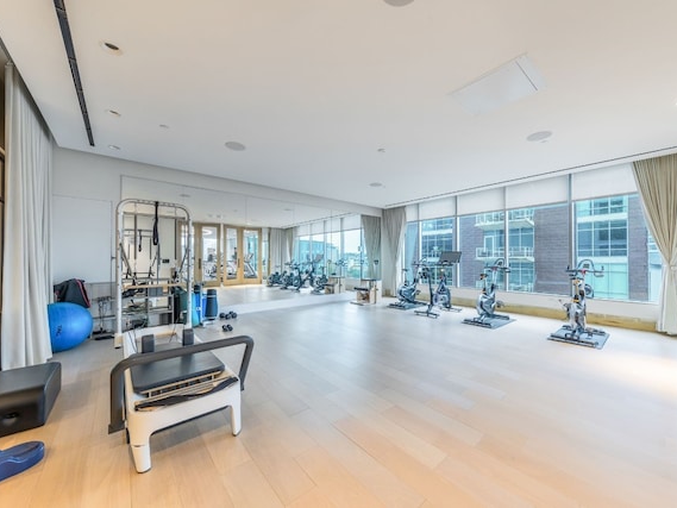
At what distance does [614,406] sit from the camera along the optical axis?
7.79ft

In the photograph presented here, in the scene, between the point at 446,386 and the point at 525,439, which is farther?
the point at 446,386

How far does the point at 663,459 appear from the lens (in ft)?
5.74

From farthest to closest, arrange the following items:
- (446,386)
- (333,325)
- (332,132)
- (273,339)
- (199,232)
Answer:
(199,232), (333,325), (273,339), (332,132), (446,386)

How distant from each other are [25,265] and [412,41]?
14.1 feet

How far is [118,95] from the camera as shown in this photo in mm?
2965

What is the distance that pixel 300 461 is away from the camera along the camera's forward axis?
180cm

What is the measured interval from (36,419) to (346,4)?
3.67 m

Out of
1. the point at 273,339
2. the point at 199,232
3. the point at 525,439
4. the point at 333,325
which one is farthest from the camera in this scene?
the point at 199,232

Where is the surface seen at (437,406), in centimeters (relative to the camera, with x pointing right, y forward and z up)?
(86, 243, -133)

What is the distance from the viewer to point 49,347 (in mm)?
3414

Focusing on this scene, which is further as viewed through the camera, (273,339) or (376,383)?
(273,339)

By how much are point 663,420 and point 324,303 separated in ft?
21.0

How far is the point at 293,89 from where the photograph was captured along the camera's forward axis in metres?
2.76

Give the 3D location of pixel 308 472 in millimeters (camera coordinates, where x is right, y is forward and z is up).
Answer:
(-176, 1706, -1319)

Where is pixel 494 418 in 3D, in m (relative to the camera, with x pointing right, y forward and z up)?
(1.26, 2.24, -1.33)

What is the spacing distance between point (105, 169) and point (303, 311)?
4564 millimetres

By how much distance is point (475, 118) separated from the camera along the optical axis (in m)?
3.23

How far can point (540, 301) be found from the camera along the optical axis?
5.96 metres

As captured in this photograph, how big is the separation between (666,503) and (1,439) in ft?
13.7

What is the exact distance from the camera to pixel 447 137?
3.77 metres

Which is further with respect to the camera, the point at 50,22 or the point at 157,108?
the point at 157,108

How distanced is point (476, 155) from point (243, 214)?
17.1 feet
